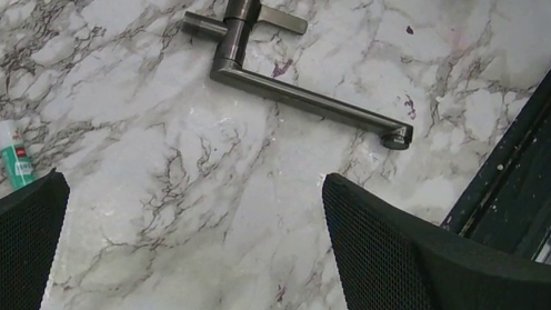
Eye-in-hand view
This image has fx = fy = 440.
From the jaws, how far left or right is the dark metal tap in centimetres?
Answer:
3.6 to the right
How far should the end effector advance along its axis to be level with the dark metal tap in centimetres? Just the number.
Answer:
25.1
